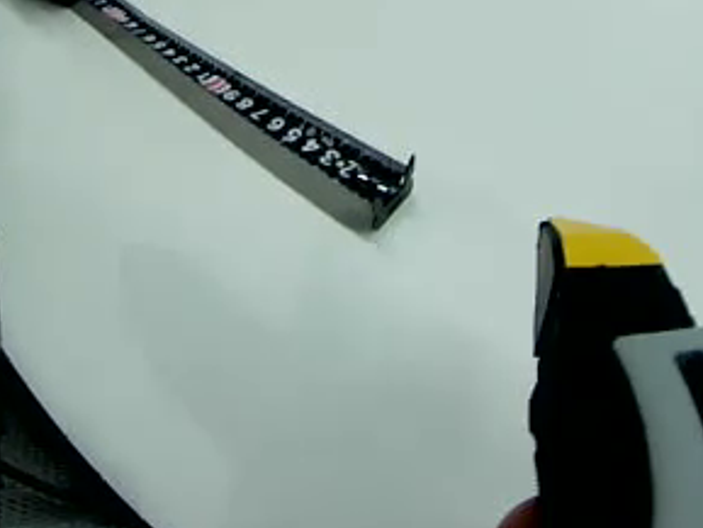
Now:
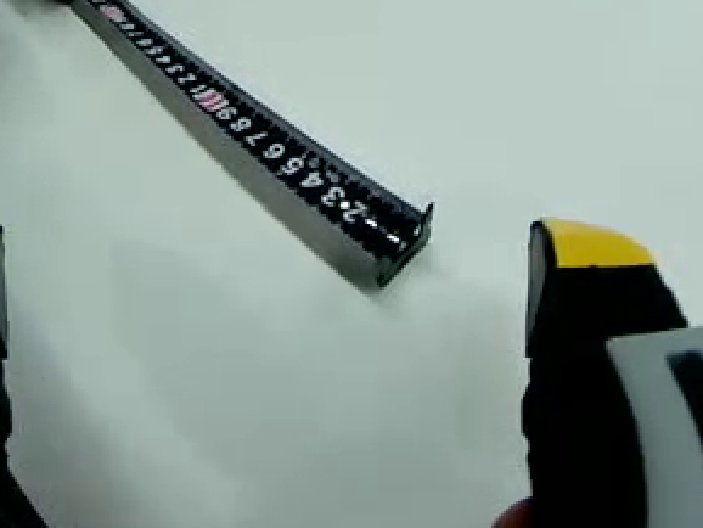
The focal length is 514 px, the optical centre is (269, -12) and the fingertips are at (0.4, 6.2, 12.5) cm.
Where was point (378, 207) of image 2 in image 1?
[371, 170]
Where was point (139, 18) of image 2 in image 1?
[142, 17]
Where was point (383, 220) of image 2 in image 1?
[375, 175]
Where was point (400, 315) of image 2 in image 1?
[391, 276]
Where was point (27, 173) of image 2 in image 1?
[34, 174]
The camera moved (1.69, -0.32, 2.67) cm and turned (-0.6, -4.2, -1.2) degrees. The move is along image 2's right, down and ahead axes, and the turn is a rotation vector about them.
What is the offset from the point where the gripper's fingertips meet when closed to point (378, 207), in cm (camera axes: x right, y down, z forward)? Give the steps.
Match in image 1: (371, 170)
Lens distortion: too large to triangulate
Estimated depth ≈ 15.0 cm
Right of the camera ≈ 3.5 cm
Down from the camera ≈ 7.0 cm
From the fingertips = (right, down, depth) - fingertips = (3.5, 7.0, 15.0) - (0.4, 6.2, 12.5) = (3.1, 0.8, 2.5) cm
If I closed now, would that point be between the fingertips? no
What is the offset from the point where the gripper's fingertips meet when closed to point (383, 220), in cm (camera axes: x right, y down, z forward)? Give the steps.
Match in image 1: (375, 175)
Lens distortion: too large to triangulate
Estimated depth ≈ 14.6 cm
Right of the camera ≈ 3.5 cm
Down from the camera ≈ 7.2 cm
From the fingertips = (right, down, depth) - fingertips = (3.5, 7.2, 14.6) - (0.4, 6.2, 12.5) = (3.1, 1.0, 2.1) cm
If I closed now, would that point be between the fingertips? no
